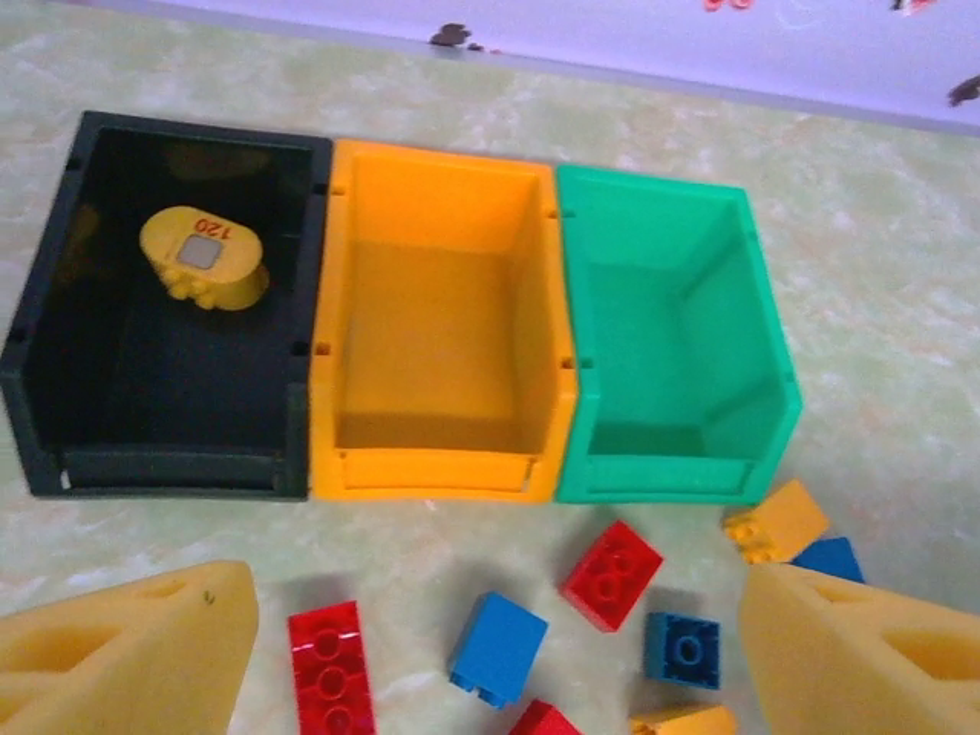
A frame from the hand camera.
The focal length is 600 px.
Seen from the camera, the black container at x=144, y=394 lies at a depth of 318 millimetres.
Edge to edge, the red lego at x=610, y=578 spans 35 millimetres.
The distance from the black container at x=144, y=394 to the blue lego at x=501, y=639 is 223 millimetres.
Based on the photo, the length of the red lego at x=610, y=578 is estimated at 51 millimetres.
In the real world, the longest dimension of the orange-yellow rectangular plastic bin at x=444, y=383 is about 182 millimetres.
